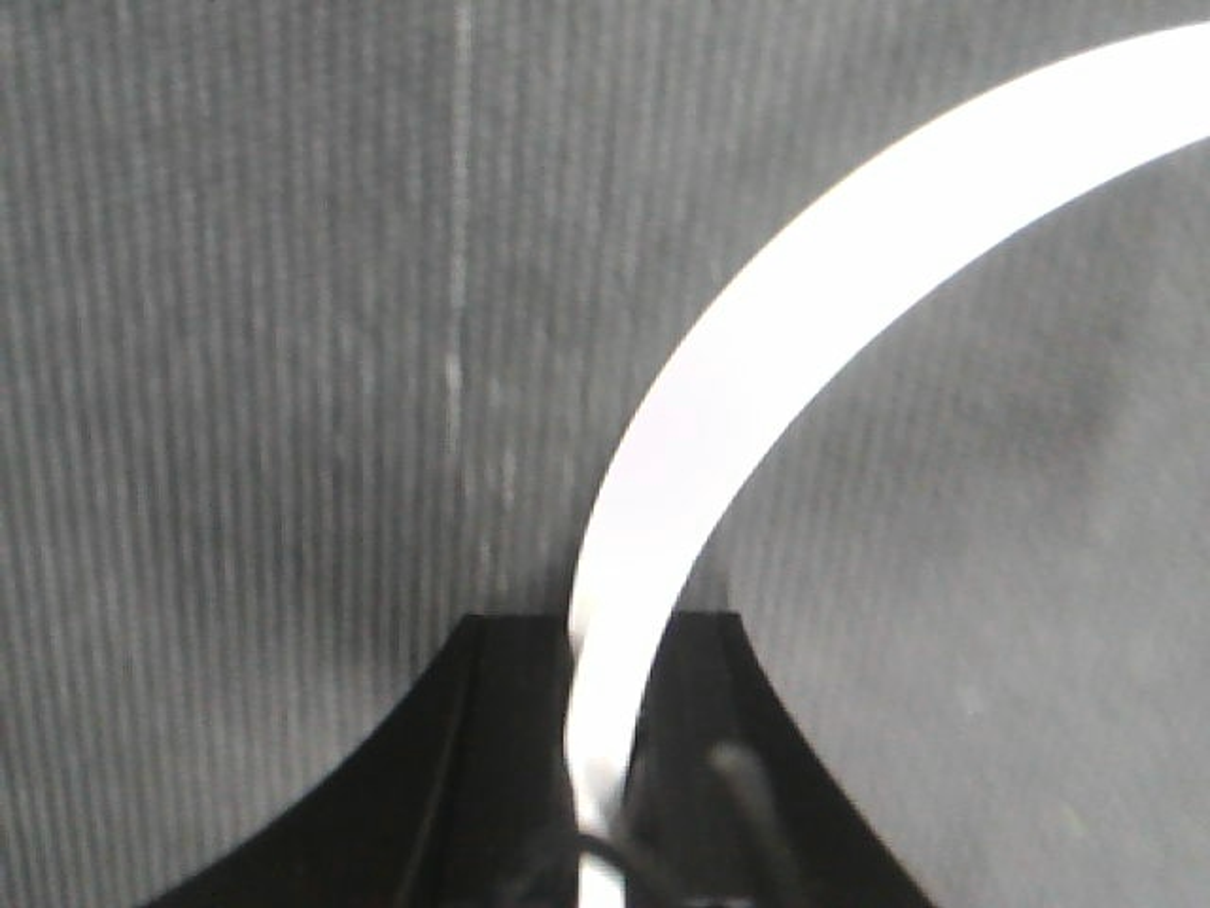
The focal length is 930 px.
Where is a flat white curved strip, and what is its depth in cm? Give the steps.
Position in the image: (757, 381)
Edges: (575, 667), (1112, 44)
Apparent size = √((1112 - 575)² + (667 - 44)²) = 822 px
True size ≈ 8.2 cm
Distance = focal length × true size / apparent size = 930 × 8.2 / 822 = 9.3 cm
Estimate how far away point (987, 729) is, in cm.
12.6
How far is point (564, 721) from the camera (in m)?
0.094
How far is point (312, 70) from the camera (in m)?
0.095
